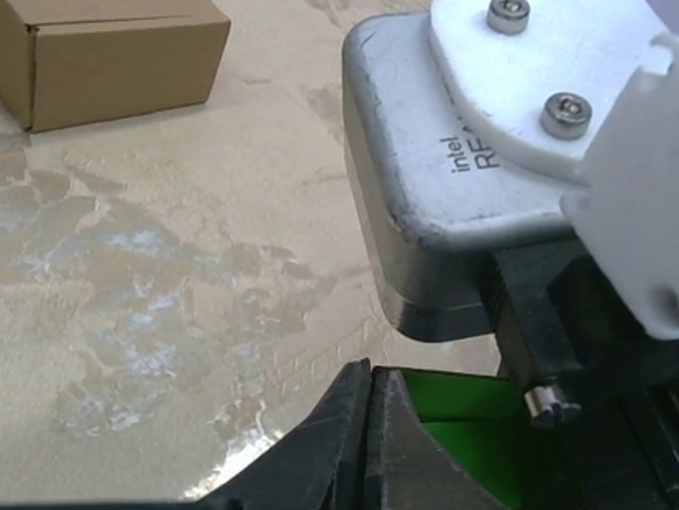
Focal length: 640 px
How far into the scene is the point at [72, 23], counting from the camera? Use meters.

The point at [72, 23] sits about 0.269 meters away.

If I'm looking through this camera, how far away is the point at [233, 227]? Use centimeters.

Looks like 30.1 centimeters.

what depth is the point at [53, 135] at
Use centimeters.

Around 29.8 centimeters.

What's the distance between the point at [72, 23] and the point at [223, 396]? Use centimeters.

Estimated: 15.9 centimeters.

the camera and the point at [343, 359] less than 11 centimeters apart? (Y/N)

N

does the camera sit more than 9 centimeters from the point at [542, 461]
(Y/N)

Y

